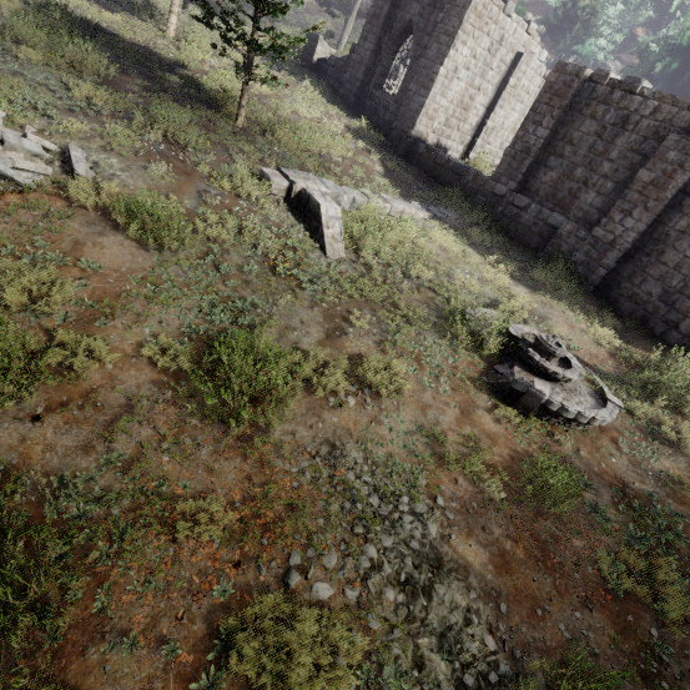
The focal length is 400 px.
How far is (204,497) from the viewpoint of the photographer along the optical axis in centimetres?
521

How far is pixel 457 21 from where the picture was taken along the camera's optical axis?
17718 mm

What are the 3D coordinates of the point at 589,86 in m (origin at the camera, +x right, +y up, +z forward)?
(8.61, 9.10, 14.99)

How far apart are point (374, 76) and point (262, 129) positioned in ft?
32.7

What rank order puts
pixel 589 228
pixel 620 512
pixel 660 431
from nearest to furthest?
pixel 620 512, pixel 660 431, pixel 589 228

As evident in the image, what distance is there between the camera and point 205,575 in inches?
180

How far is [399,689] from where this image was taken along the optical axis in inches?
169

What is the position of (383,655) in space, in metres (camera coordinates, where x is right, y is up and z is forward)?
(0.44, -3.64, 4.52)

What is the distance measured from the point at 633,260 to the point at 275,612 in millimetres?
15481

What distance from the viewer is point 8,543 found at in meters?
3.80

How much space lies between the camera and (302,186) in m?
11.7

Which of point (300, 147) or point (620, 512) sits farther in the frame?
point (300, 147)

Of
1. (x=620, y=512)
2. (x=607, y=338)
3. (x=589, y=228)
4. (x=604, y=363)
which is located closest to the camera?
(x=620, y=512)

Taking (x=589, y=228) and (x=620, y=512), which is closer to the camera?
(x=620, y=512)

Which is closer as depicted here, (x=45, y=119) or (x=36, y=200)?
(x=36, y=200)

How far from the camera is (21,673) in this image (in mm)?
3472

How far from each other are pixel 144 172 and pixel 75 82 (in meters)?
5.06

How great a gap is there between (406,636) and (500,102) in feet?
81.3

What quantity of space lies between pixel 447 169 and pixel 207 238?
13898mm

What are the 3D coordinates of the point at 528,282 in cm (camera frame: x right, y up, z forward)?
(613, 206, 1383)

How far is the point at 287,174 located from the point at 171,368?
309 inches

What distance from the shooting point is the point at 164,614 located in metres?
4.17

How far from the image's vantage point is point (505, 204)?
56.6 ft
